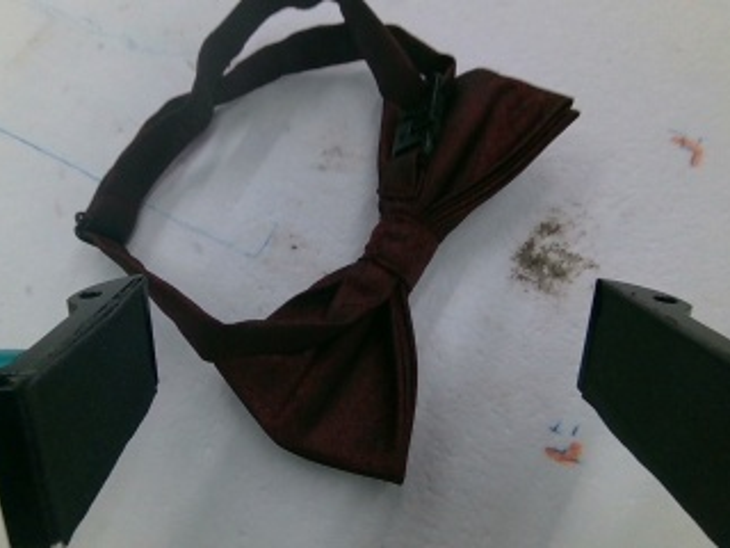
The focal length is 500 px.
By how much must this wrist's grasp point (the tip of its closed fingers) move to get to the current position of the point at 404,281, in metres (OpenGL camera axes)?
(0.012, 0.005, -0.024)

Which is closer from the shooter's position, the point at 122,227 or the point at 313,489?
the point at 313,489

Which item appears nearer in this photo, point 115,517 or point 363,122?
point 115,517

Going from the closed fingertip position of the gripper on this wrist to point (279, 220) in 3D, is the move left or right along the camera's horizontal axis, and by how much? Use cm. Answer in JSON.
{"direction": "left", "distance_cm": 2.7}

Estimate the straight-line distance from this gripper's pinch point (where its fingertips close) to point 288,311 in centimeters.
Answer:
3.6

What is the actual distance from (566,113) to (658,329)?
0.253 ft

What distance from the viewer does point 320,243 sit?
6.20 inches

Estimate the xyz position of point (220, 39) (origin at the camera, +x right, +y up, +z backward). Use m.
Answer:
(-0.045, 0.073, -0.149)

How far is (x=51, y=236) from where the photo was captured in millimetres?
164

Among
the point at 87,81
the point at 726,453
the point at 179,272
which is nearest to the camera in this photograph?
the point at 726,453

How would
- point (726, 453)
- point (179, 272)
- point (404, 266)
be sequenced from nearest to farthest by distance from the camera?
point (726, 453) → point (404, 266) → point (179, 272)

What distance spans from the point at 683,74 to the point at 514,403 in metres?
0.118

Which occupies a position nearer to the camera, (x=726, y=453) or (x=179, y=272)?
(x=726, y=453)

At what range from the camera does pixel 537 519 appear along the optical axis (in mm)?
134

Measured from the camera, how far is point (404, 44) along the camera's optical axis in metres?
0.148

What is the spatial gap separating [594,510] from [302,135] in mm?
140

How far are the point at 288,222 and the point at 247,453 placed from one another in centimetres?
7.2

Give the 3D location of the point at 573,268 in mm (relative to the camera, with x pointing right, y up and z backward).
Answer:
(60, 2, -151)

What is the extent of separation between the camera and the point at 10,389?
0.056m

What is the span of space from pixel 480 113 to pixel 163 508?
0.146 metres

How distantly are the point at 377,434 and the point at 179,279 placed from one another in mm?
80

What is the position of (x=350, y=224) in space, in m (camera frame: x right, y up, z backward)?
(-0.005, 0.016, -0.159)

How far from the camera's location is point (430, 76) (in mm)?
144

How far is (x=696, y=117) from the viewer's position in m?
0.162

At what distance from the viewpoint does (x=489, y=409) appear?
14.2 centimetres

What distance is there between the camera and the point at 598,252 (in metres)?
0.152

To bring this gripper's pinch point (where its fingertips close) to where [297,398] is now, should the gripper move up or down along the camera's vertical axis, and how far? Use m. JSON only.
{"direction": "down", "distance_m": 0.026}
